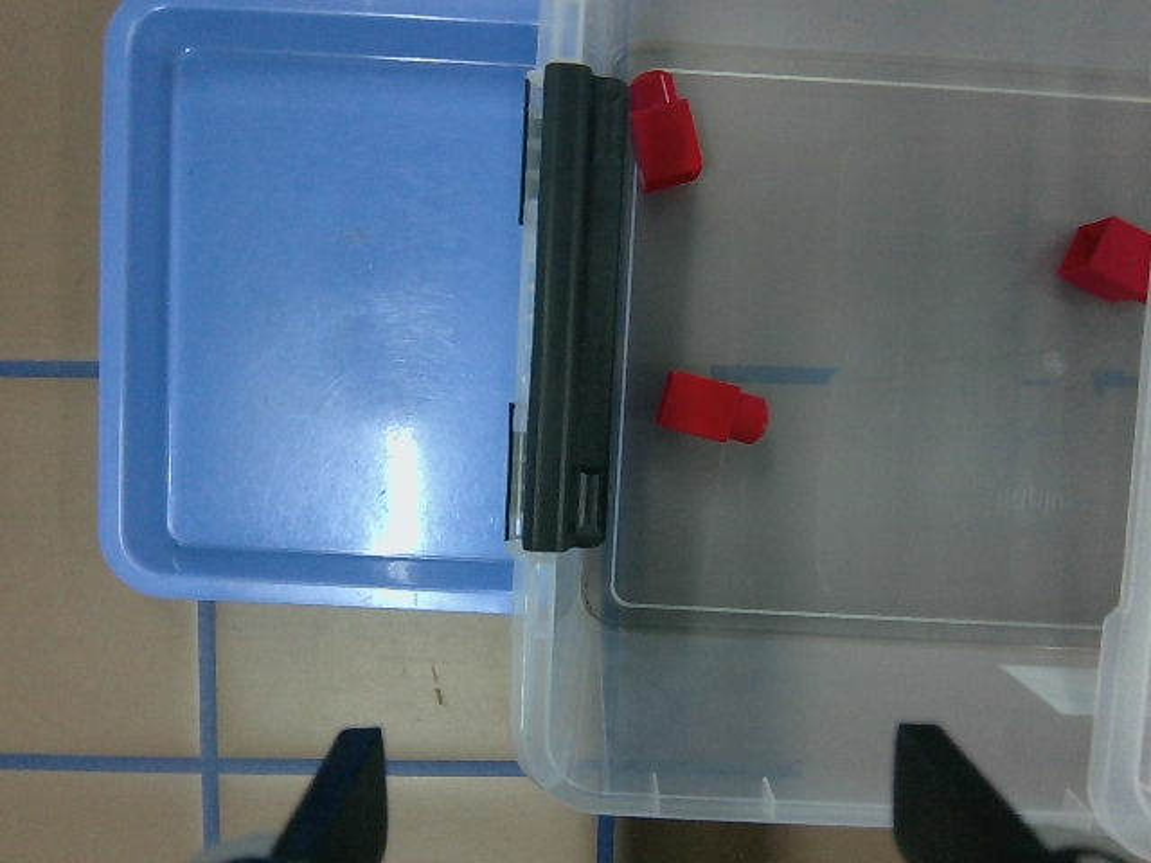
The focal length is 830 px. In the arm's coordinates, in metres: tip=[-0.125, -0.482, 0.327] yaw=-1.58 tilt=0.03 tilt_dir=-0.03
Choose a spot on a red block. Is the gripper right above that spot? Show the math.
Red block: pixel (1108, 256)
Spot straight below the gripper: (601, 492)
Gap right in the picture ≈ 0.277 m
Gap up in the picture ≈ 0.131 m
Picture right, in the arm's axes = (cos(yaw), sin(yaw)) = (cos(-1.58), sin(-1.58)) = (-0.009, -1.000)
Picture up, in the arm's axes = (-sin(yaw), cos(yaw)) = (1.000, -0.009)
Move = gap right × picture right + gap up × picture up = 0.277 × (-0.009, -1.000) + 0.131 × (1.000, -0.009) = (0.129, -0.278) m
Goal = tip + move = (-0.125, -0.482) + (0.129, -0.278) = (0.004, -0.760) m
Length of the move = √(0.129² + (-0.278)²) = 0.306 m
Lined up (within 0.02 m)? 0.306 ≥ 0.02, so no
